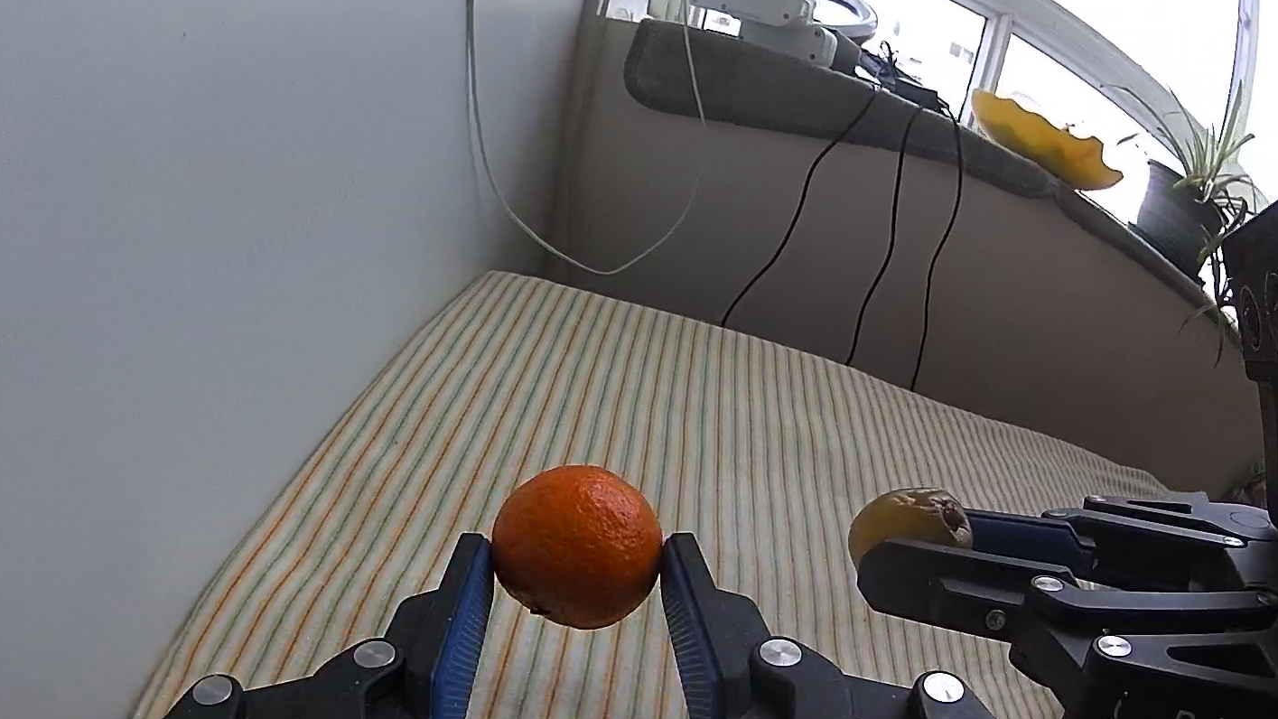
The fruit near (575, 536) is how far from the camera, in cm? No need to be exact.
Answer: 11
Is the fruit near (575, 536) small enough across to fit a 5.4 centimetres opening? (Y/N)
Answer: Y
